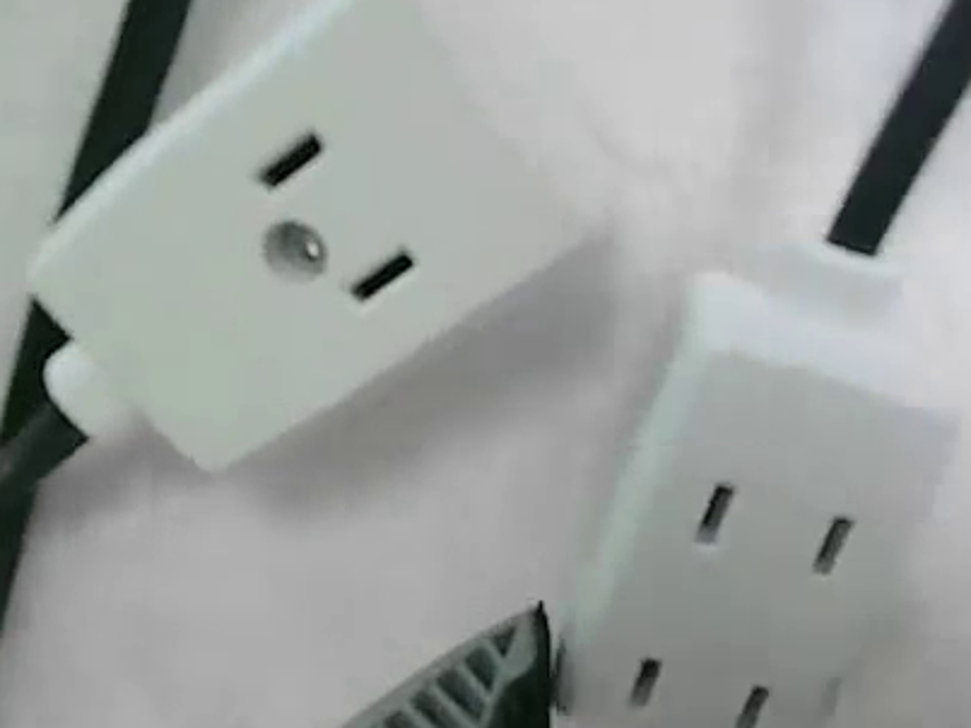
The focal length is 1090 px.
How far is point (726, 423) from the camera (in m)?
0.10
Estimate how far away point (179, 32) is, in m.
0.10
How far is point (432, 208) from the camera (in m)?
0.09
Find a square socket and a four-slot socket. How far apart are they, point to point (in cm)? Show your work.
Square socket: at (302, 244), depth ≈ 9.6 cm
Four-slot socket: at (774, 521), depth ≈ 10.6 cm
Difference across the image ≈ 5.0 cm
Depth difference = 10.6 − 9.6 = 1.0 cm
Distance = √(difference across the image² + depth difference²) = √(5.0² + 1.0²) = 5.1 cm
